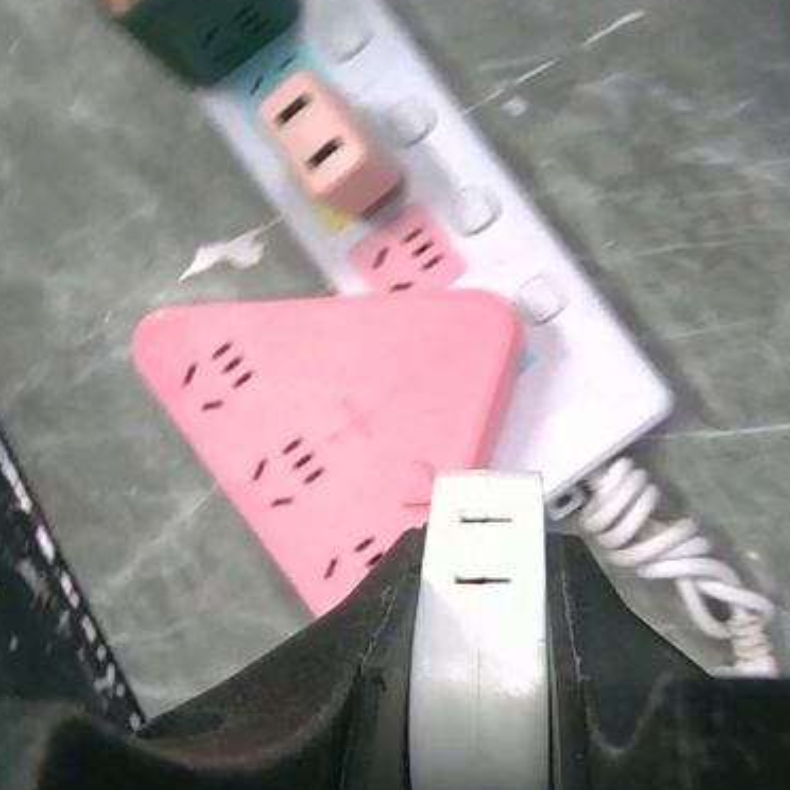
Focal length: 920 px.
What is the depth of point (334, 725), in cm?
7.7
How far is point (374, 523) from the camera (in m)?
0.31
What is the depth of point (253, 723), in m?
0.08
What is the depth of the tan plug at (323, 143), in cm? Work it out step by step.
True size ~ 4.9 cm
Endpoints: (276, 89), (377, 205)
Size in the image = sqrt((377 - 276)**2 + (205 - 89)**2) = 154 px
Depth = focal length * true size / size in the image = 920 * 4.9 / 154 = 29.3 cm
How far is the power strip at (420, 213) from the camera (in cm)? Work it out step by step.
True size ~ 7.8 cm
Endpoints: (330, 280), (498, 157)
Size in the image = sqrt((498 - 330)**2 + (280 - 157)**2) = 208 px
Depth = focal length * true size / size in the image = 920 * 7.8 / 208 = 34.5 cm
